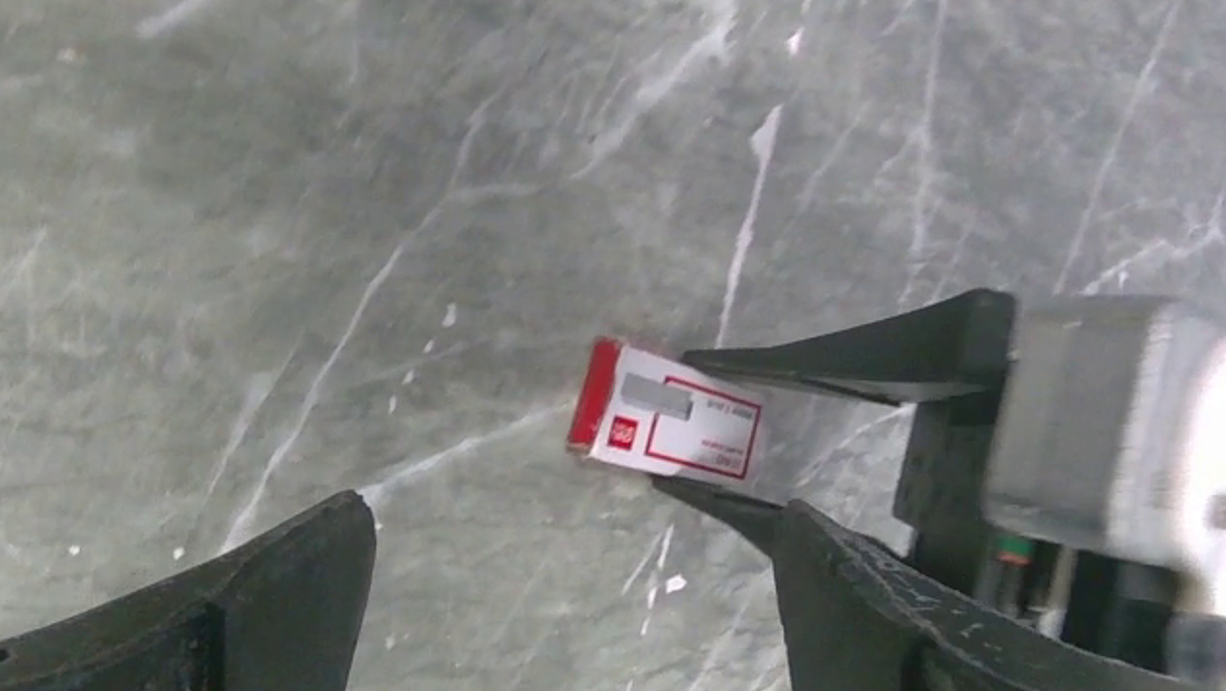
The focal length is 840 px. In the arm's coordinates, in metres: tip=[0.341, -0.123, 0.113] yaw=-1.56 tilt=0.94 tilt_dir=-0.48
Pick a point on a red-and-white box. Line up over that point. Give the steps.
Red-and-white box: pixel (664, 422)
Going straight down, the gripper lands at: (375, 441)
Error right in the picture: about 0.091 m
Error up in the picture: about 0.003 m
Picture right, in the arm's axes = (cos(yaw), sin(yaw)) = (cos(-1.56), sin(-1.56)) = (0.011, -1.000)
Picture up, in the arm's axes = (-sin(yaw), cos(yaw)) = (1.000, 0.011)
Move = error right * picture right + error up * picture up = 0.091 * (0.011, -1.000) + 0.003 * (1.000, 0.011) = (0.004, -0.091) m
Target = tip + move = (0.341, -0.123) + (0.004, -0.091) = (0.345, -0.214) m
Length of the move = sqrt(0.004^2 + (-0.091)^2) = 0.091 m
Lined up before moving (within 0.02 m)? 0.091 >= 0.02, so no
